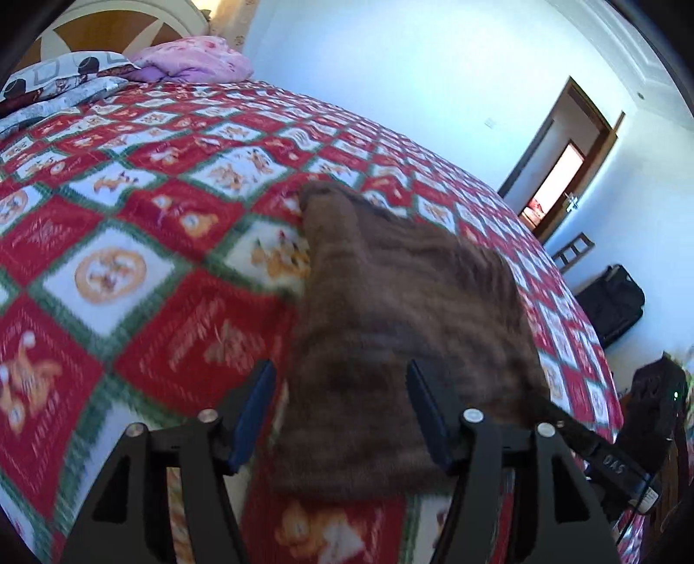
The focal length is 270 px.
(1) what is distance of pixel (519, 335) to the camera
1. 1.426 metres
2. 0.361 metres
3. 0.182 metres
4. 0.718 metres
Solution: 3. 0.182 metres
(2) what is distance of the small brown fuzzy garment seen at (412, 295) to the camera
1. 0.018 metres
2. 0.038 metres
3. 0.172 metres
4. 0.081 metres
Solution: 3. 0.172 metres
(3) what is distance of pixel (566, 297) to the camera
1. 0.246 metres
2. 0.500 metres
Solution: 2. 0.500 metres
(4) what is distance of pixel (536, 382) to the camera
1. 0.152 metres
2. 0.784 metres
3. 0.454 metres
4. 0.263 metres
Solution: 1. 0.152 metres
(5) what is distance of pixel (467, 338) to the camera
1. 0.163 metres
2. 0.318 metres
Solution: 1. 0.163 metres
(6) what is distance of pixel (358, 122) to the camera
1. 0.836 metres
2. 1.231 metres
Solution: 1. 0.836 metres
